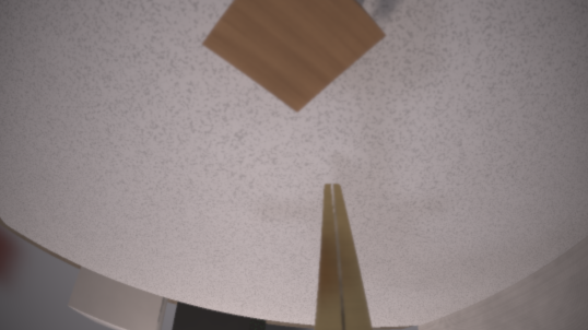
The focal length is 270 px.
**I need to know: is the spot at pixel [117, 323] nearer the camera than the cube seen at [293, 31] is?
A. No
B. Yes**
A.

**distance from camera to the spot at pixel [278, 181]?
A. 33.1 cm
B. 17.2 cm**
B.

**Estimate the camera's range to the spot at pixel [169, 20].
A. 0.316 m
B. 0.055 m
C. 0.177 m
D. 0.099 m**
D.

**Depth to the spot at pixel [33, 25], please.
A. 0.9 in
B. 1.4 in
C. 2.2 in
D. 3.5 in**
D.

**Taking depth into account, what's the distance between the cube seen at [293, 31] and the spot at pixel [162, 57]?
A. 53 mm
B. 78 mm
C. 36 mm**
B.

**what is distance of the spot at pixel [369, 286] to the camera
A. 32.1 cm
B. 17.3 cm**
A.

